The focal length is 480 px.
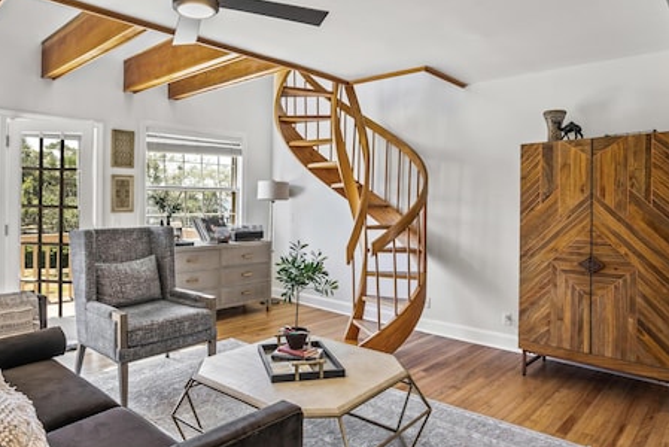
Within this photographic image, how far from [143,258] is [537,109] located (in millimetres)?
3399

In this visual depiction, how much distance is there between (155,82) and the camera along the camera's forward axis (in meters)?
4.23

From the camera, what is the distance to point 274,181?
5.81 meters

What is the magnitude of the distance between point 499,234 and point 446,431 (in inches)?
80.8

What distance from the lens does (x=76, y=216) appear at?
14.1ft

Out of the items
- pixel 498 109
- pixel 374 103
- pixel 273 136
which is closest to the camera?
pixel 498 109

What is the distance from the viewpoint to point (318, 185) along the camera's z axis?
572cm

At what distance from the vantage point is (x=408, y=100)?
4881mm

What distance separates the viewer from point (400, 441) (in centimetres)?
265

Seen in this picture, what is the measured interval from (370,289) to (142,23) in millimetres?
3382

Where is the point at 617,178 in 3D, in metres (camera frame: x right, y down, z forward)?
(1.85, -0.30, 3.32)

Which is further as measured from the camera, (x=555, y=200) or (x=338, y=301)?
(x=338, y=301)

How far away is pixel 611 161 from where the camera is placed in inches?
132

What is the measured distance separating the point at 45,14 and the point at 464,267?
416 cm

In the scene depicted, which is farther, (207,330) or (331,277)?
(331,277)

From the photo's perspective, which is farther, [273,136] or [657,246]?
[273,136]

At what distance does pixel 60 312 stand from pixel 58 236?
0.68m

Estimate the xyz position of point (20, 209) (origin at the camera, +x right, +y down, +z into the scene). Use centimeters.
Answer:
(-267, -12, 392)

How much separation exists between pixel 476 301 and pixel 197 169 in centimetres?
332

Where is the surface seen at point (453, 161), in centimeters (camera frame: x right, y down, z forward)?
(110, -58, 459)

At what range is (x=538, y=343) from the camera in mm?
3680

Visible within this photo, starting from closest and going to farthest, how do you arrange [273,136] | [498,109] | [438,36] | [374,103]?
[438,36] < [498,109] < [374,103] < [273,136]

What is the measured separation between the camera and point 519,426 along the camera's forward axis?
290 centimetres
